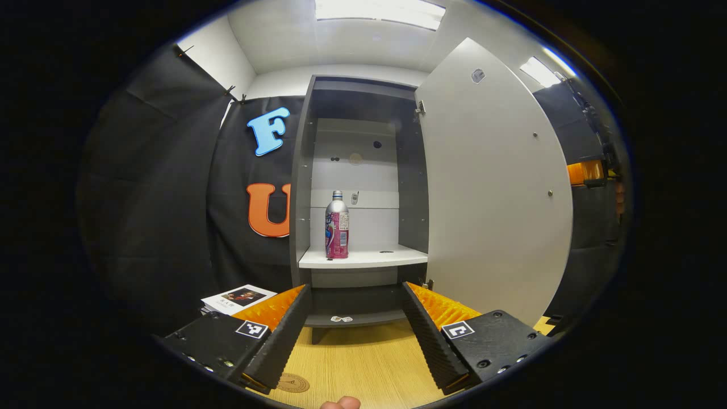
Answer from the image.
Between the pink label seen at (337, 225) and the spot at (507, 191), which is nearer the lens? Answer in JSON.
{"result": "spot at (507, 191)"}
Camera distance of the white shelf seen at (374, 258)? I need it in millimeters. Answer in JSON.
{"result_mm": 446}
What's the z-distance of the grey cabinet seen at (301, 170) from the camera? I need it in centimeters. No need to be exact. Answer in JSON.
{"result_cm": 43}
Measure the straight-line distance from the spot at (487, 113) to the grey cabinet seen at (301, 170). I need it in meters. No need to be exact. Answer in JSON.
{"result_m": 0.45}
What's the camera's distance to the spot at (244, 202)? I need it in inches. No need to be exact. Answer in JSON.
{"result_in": 31}
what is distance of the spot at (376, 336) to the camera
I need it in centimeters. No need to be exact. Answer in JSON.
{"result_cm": 46}
